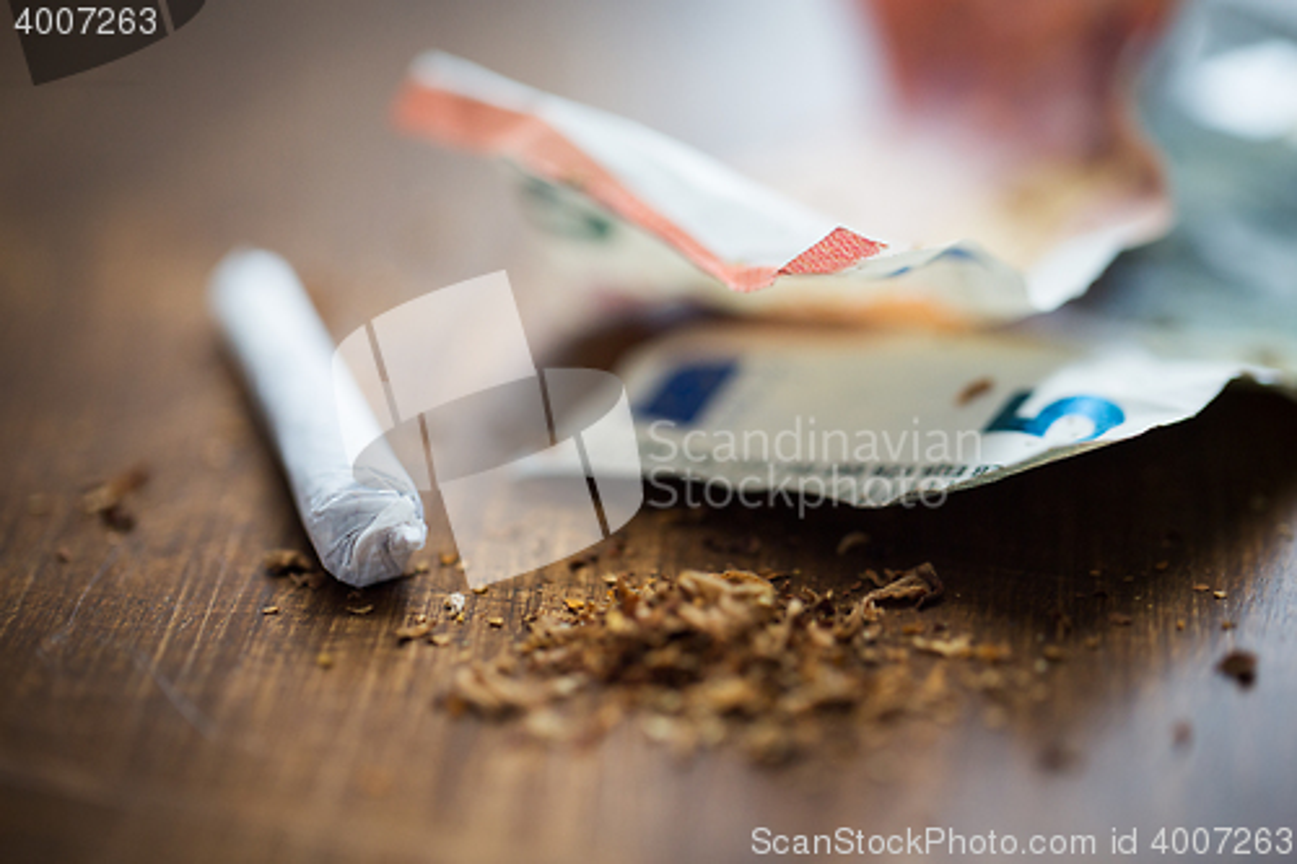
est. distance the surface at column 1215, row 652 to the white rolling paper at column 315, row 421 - 10.2 cm.
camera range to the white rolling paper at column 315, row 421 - 18.4 cm.
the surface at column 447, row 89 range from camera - 21.6 cm.
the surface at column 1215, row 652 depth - 16.3 cm.
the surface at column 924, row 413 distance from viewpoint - 19.2 cm.
